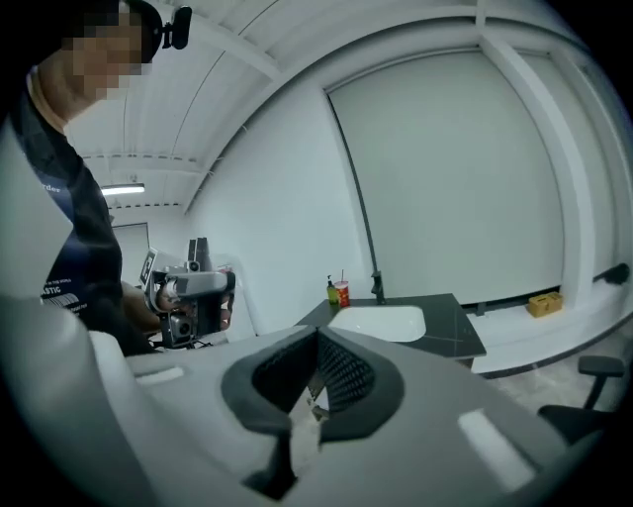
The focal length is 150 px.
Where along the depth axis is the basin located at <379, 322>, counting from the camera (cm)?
63.3cm.
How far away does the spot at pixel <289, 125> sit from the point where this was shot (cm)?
100.8cm.
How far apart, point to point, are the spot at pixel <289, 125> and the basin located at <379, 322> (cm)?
152.6cm.
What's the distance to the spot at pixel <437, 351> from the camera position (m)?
0.314m.
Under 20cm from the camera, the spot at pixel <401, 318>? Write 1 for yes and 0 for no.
0
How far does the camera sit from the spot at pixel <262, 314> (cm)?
156.3cm.
